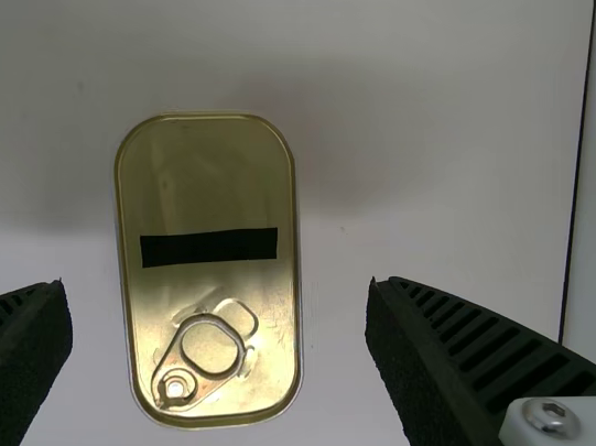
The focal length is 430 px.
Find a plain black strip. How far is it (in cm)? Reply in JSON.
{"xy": [209, 246], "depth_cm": 13.8}
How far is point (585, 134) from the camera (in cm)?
19.5
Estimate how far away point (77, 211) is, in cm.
17.6
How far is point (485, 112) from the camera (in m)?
0.19
